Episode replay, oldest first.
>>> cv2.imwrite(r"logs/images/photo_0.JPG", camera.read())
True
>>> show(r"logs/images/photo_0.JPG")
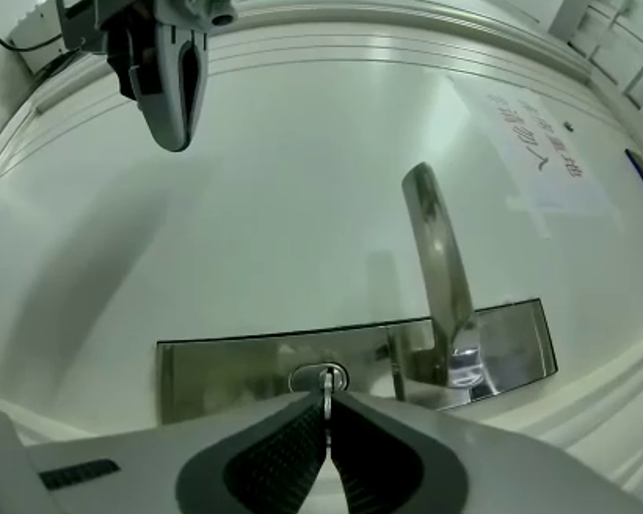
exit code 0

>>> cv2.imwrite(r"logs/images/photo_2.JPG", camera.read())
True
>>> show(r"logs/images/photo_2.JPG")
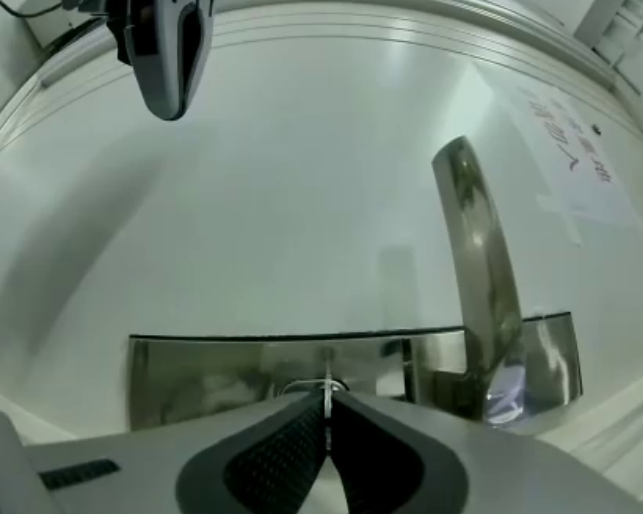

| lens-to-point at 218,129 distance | 219 mm |
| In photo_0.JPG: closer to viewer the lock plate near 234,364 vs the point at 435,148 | the lock plate near 234,364 |
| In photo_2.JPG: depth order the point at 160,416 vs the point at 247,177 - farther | the point at 247,177 |
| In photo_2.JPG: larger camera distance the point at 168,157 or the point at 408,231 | the point at 168,157 |
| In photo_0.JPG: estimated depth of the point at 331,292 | 187 mm |
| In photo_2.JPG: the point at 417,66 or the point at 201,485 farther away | the point at 417,66 |
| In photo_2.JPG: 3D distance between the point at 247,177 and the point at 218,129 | 81 mm |
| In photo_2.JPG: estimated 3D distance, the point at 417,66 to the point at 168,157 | 335 mm |
